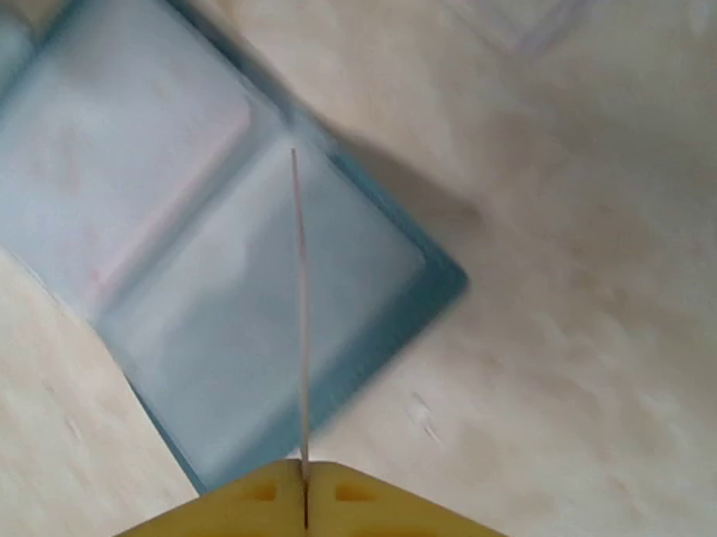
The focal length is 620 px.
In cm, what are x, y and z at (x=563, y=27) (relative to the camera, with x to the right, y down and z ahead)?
(6.0, -7.2, 18.6)

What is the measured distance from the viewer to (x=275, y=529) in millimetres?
70

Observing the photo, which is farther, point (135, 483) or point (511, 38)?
point (135, 483)

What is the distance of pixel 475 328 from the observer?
20.2 centimetres

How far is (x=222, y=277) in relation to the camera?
0.189m

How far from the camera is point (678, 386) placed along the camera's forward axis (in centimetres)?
20.2

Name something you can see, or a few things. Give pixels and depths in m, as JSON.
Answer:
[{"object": "credit card", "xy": [110, 114], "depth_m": 0.184}, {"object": "table", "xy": [617, 348], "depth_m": 0.201}, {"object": "card holder", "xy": [196, 270], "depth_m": 0.193}]

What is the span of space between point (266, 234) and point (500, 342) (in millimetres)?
83

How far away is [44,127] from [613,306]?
0.188 m

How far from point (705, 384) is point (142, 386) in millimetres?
177

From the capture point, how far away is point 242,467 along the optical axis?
0.180m

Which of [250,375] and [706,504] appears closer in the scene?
[250,375]

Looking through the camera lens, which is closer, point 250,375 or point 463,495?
point 250,375

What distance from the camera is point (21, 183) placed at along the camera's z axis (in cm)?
18.9

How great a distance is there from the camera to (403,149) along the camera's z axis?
0.194 meters

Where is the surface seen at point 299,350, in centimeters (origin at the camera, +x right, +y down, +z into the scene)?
(-1.7, 2.4, 17.8)

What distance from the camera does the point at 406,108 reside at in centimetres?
19.2

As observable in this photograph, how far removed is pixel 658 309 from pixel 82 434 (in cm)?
20.0
